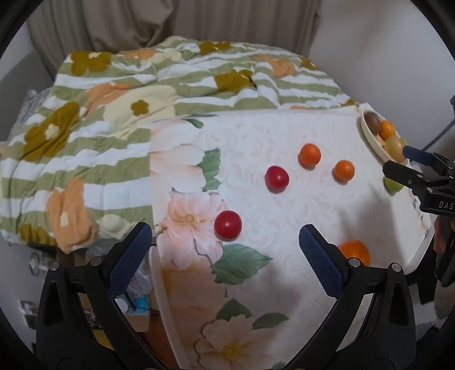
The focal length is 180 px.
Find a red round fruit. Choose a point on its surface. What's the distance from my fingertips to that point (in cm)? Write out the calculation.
Where the fingertips would meet: pixel (226, 219), depth ≈ 13.1 cm
Red round fruit: pixel (228, 222), depth ≈ 18.1 cm
Forward = object depth - fingertip depth = 18.1 - 13.1 = 5.0 cm
Right of the fingertips ≈ 0.2 cm
Down from the fingertips ≈ 1.7 cm
Straight-line distance = √(forward² + right² + down²) = √(5.0² + 0.2² + 1.7²) = 5.3 cm
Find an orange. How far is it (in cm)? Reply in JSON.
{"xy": [308, 157], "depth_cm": 24.0}
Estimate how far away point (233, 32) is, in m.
1.01
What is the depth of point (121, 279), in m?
0.06
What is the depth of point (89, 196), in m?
0.37
